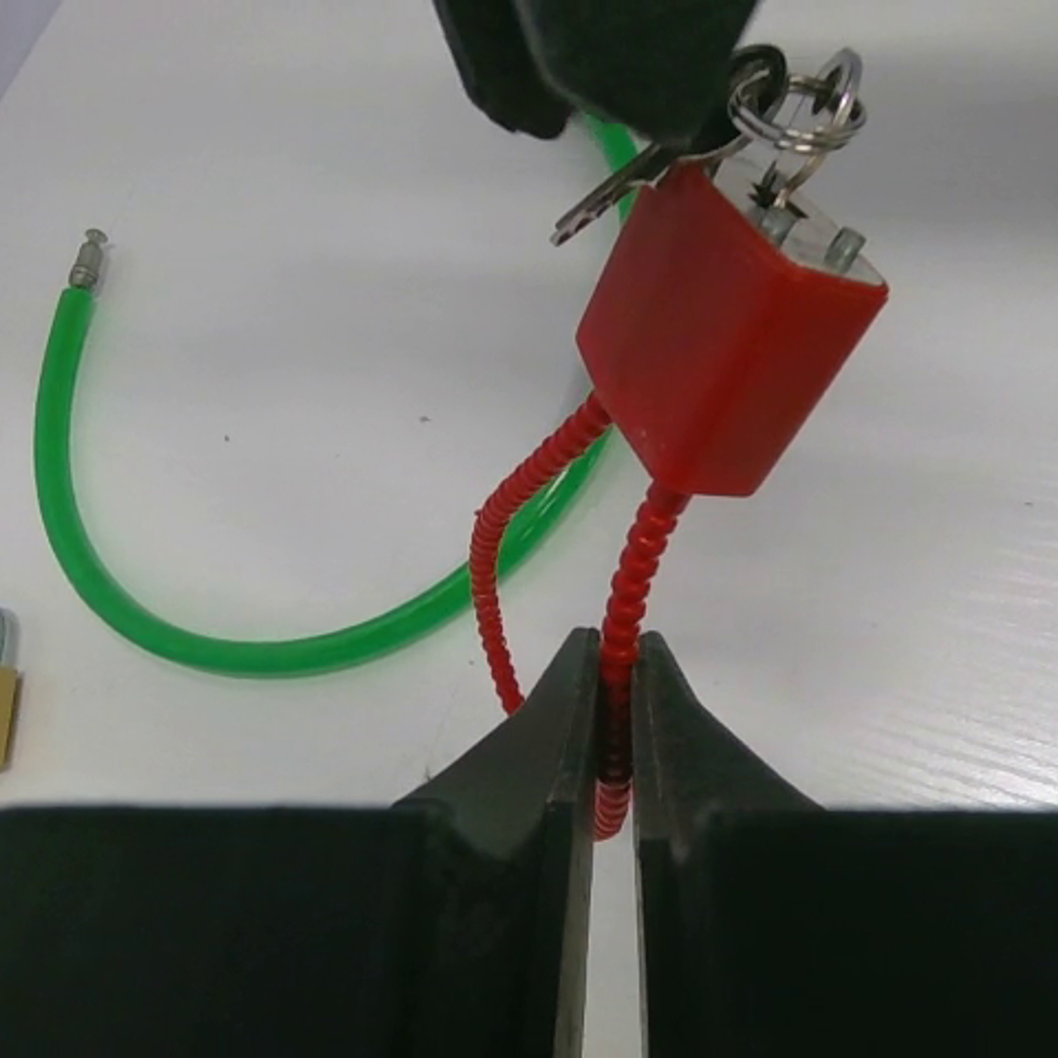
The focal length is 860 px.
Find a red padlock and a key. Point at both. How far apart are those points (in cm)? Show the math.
Red padlock: pixel (730, 307), depth ≈ 8.6 cm
Key: pixel (759, 60), depth ≈ 8.3 cm
Difference in the image plane ≈ 2.4 cm
Depth difference = 8.6 - 8.3 = 0.3 cm
Straight-line distance = sqrt(difference in the image plane^2 + depth difference^2) = sqrt(2.4^2 + 0.3^2) = 2.4 cm
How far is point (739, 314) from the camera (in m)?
0.085
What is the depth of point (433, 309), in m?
0.332
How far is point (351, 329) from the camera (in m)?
0.343
